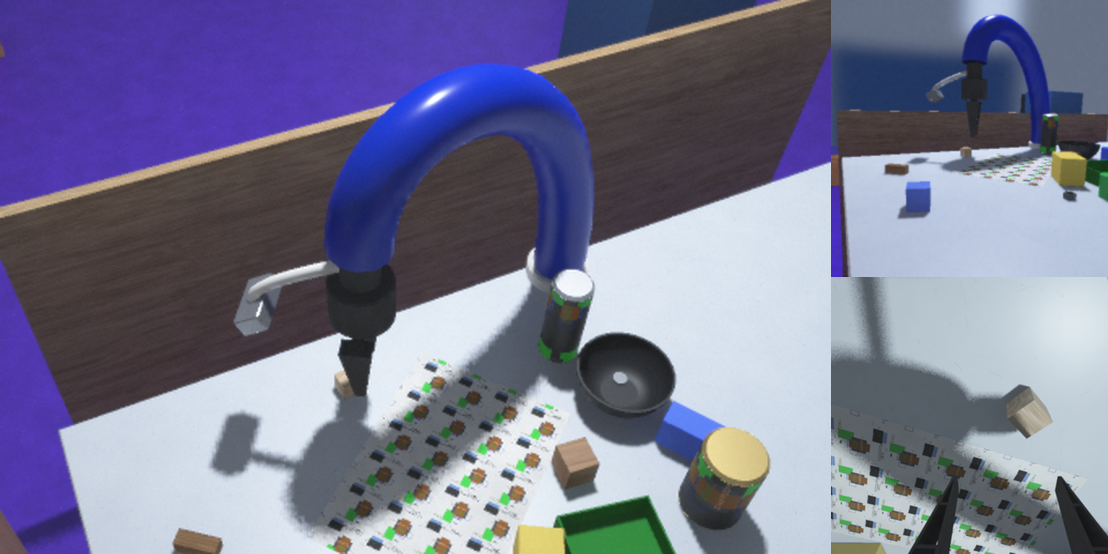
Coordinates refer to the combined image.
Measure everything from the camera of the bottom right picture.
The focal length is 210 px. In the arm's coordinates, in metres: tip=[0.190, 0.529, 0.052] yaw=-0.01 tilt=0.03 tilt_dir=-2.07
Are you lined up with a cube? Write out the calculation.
Cube: pixel (1028, 413)
Spot straight below the gripper: (1003, 429)
Gap right in the image: about 0.017 m
Gap up in the image: about 0.031 m
Image right, in the arm's axes = (cos(yaw), sin(yaw)) = (cos(-0.01), sin(-0.01)) = (1.000, -0.010)
Image up, in the arm's axes = (-sin(yaw), cos(yaw)) = (0.010, 1.000)
Move = gap right * image right + gap up * image up = 0.017 * (1.000, -0.010) + 0.031 * (0.010, 1.000) = (0.017, 0.031) m
Goal = tip + move = (0.190, 0.529) + (0.017, 0.031) = (0.207, 0.560) m
Length of the move = sqrt(0.017^2 + 0.031^2) = 0.035 m
Lined up (within 0.02 m)? 0.035 >= 0.02, so no
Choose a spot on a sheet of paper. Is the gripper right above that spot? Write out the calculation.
Sheet of paper: pixel (909, 479)
Spot straight below the gripper: (1003, 429)
Gap right in the image: about -0.103 m
Gap up in the image: about -0.068 m
Image right, in the arm's axes = (cos(yaw), sin(yaw)) = (cos(-0.01), sin(-0.01)) = (1.000, -0.010)
Image up, in the arm's axes = (-sin(yaw), cos(yaw)) = (0.010, 1.000)
Move = gap right * image right + gap up * image up = -0.103 * (1.000, -0.010) + (-0.068) * (0.010, 1.000) = (-0.104, -0.067) m
Goal = tip + move = (0.190, 0.529) + (-0.104, -0.067) = (0.086, 0.462) m
Length of the move = sqrt((-0.104)^2 + (-0.067)^2) = 0.124 m
Lined up (within 0.02 m)? 0.124 >= 0.02, so no
